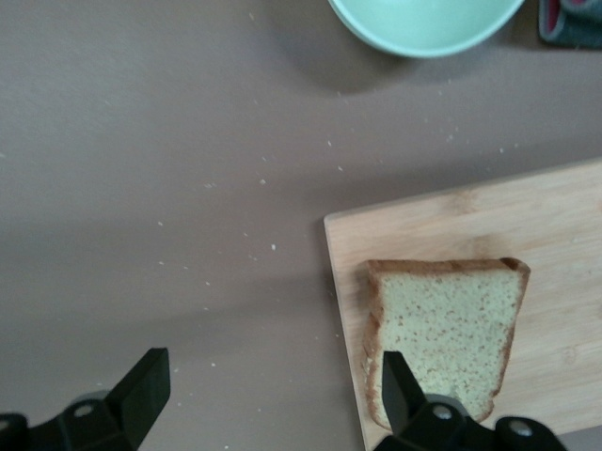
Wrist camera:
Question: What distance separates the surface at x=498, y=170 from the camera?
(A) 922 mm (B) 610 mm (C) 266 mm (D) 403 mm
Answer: C

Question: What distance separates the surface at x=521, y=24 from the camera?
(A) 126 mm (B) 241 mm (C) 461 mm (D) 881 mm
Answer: B

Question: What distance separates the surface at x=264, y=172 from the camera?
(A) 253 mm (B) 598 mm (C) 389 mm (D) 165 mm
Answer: A

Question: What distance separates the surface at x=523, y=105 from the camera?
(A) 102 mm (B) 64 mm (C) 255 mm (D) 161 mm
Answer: C

